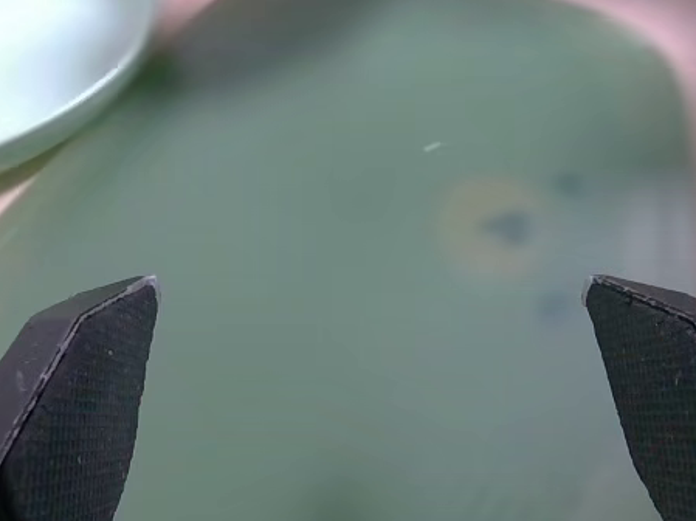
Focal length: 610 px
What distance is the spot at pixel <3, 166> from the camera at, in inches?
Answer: Somewhere near 8.2 inches.
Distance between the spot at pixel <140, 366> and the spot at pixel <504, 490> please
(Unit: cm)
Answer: About 10.1 centimetres apart.
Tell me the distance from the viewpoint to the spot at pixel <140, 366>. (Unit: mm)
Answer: About 89 millimetres from the camera.
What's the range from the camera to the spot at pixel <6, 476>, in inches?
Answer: Approximately 2.2 inches.
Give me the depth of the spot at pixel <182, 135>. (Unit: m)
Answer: About 0.230 metres.
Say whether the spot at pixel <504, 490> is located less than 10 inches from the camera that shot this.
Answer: yes
